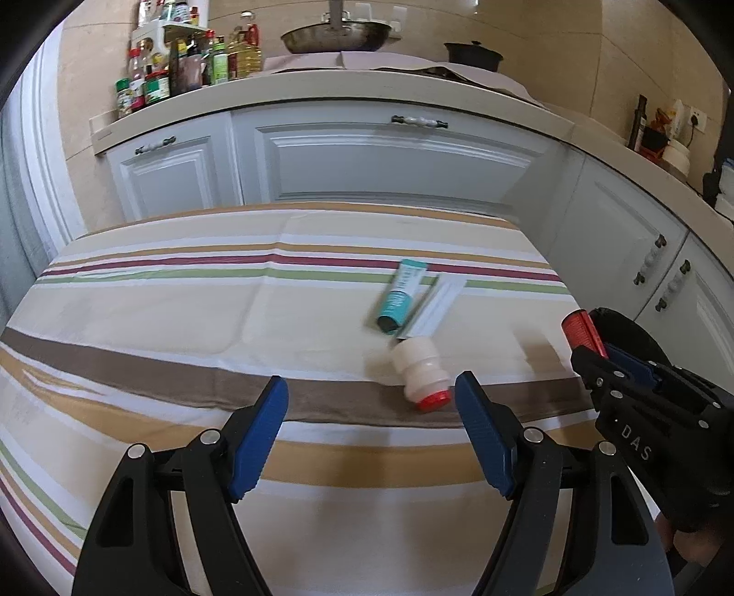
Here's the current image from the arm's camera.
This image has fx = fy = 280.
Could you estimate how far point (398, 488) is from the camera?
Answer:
117 millimeters
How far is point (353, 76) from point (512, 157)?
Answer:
407 millimeters
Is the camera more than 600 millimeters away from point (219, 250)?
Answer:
no
